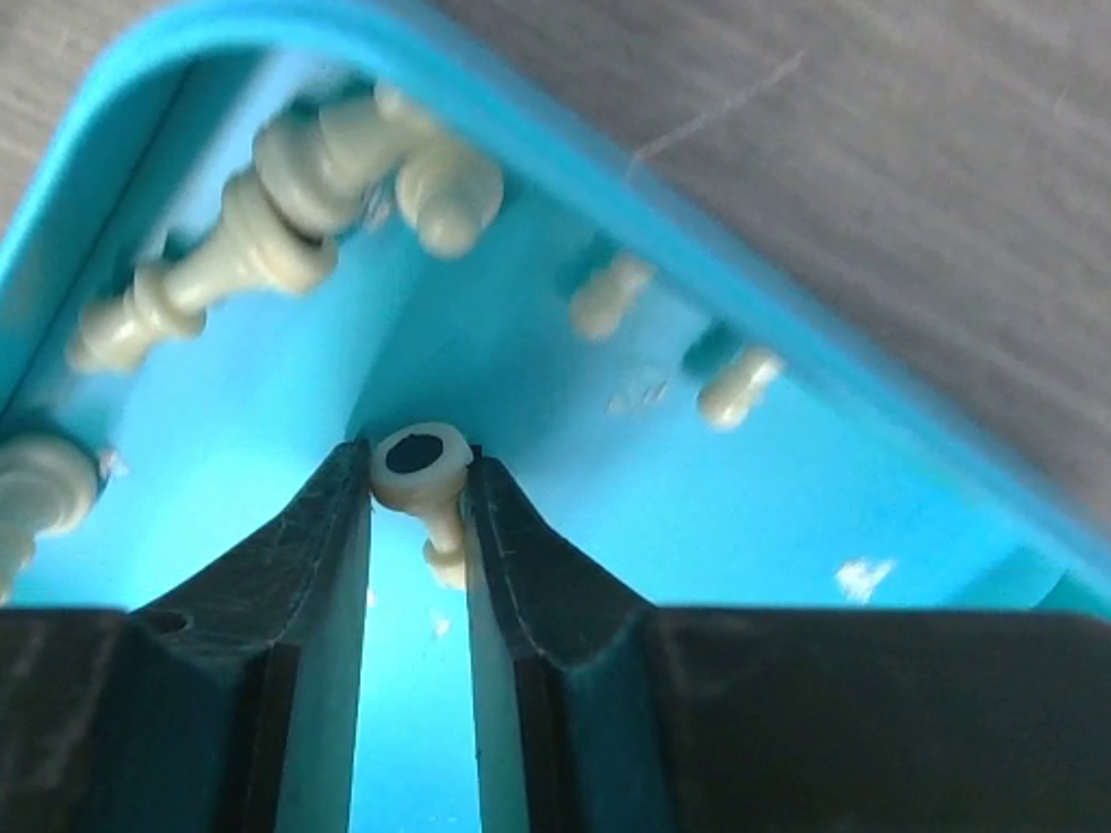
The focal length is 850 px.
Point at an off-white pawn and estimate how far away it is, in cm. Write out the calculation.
Location: (730, 395)
Edge pixels: (707, 420), (773, 354)
Span in pixels = √((773 - 707)² + (420 - 354)²) = 93 px
True span ≈ 1.4 cm
Depth = focal length · true span / span in pixels = 850 · 1.4 / 93 = 12.8 cm
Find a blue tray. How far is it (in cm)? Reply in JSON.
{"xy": [851, 471], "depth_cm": 15.2}
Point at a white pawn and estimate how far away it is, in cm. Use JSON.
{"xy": [35, 482], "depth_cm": 14.1}
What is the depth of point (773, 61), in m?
0.123
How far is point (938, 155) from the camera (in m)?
0.129
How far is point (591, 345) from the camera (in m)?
0.142
